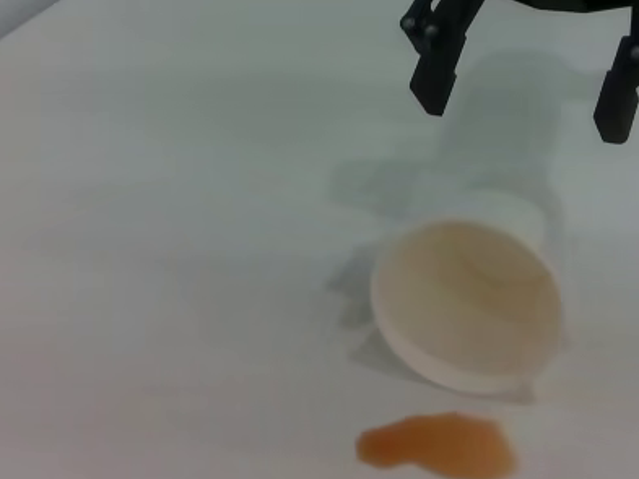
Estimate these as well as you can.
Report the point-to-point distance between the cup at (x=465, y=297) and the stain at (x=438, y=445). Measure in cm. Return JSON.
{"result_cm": 8}
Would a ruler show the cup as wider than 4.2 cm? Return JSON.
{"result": true}
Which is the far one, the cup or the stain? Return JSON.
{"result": "cup"}
